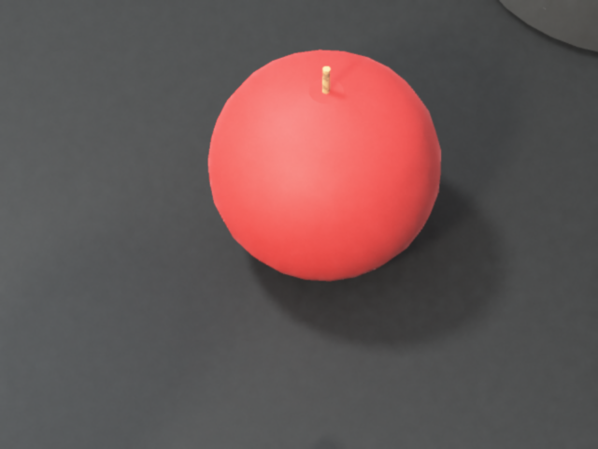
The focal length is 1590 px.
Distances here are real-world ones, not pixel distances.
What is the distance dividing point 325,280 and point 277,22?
0.469 ft

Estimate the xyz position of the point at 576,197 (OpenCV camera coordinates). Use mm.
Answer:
(102, -10, 583)

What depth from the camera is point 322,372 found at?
535mm

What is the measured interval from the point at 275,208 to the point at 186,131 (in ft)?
0.338

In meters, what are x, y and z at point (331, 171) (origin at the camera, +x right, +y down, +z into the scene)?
(0.010, -0.017, 0.506)

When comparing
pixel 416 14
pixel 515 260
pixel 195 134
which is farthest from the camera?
pixel 416 14

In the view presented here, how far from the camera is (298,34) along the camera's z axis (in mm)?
637

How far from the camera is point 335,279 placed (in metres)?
0.540

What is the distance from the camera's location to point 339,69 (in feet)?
1.719

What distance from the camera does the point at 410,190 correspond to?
1.697 feet

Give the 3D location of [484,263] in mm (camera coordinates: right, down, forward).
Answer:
(66, 14, 564)

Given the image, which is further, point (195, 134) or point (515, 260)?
point (195, 134)

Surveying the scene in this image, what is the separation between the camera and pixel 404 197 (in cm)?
51.6

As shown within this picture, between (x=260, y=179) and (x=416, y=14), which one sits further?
(x=416, y=14)

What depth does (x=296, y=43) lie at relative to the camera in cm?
63.3

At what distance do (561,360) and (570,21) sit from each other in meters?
0.150

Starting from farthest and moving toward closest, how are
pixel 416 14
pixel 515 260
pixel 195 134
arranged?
pixel 416 14, pixel 195 134, pixel 515 260

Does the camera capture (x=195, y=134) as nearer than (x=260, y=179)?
No

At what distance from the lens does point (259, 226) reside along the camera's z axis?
1.704ft

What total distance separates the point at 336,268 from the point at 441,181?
80 millimetres

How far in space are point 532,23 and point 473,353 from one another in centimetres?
15.8

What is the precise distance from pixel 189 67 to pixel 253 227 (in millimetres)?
125

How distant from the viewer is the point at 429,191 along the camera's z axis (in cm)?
52.7
